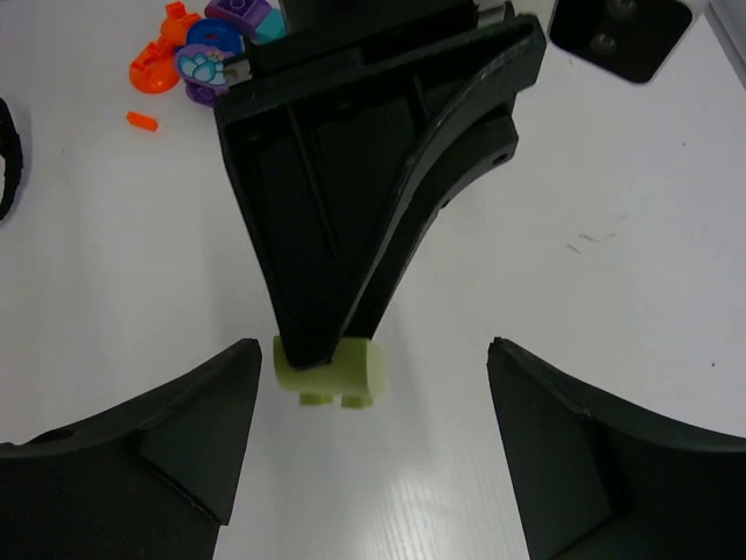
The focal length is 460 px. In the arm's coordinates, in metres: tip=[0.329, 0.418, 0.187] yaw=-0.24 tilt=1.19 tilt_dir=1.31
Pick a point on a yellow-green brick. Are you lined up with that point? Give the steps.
Yellow-green brick: pixel (338, 380)
Going straight down, the gripper lands at: (372, 355)
Gap right in the image ≈ -0.011 m
Gap up in the image ≈ -0.008 m
Image right, in the arm's axes = (cos(yaw), sin(yaw)) = (cos(-0.24), sin(-0.24)) = (0.971, -0.238)
Image up, in the arm's axes = (-sin(yaw), cos(yaw)) = (0.238, 0.971)
Move = gap right * image right + gap up * image up = -0.011 * (0.971, -0.238) + (-0.008) * (0.238, 0.971) = (-0.013, -0.005) m
New position = tip + move = (0.329, 0.418) + (-0.013, -0.005) = (0.316, 0.413) m
Distance to move = sqrt((-0.013)^2 + (-0.005)^2) = 0.014 m
Lined up (within 0.02 m)? 0.014 < 0.02, so yes
